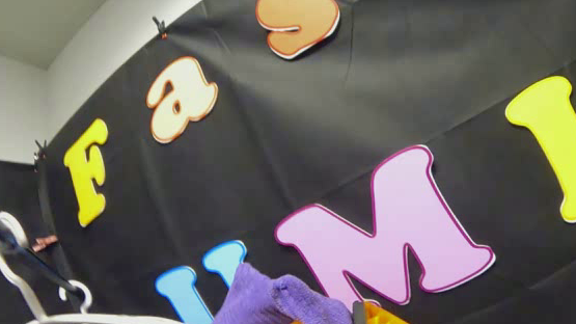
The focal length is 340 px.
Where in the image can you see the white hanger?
(120, 321)

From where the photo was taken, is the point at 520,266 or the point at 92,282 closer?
the point at 520,266

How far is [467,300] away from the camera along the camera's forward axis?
17.91 inches

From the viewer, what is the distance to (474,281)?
0.454 metres

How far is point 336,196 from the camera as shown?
1.930ft

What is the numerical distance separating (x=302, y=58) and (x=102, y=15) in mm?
1820

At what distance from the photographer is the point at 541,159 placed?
1.417 ft

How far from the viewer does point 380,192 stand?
1.811 feet

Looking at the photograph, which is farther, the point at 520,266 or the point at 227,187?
the point at 227,187

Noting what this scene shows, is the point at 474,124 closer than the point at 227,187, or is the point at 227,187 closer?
the point at 474,124

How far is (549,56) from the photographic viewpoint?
0.444 meters

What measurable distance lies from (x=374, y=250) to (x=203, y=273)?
390 mm

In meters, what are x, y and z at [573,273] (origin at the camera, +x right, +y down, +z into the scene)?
(0.459, 0.224, 0.370)

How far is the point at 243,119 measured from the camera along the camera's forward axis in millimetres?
722

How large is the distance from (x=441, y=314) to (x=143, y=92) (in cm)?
95.4

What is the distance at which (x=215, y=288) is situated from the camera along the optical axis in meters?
0.680

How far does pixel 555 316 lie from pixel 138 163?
1012 mm

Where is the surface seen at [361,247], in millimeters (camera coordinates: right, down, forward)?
(124, 170, 550)
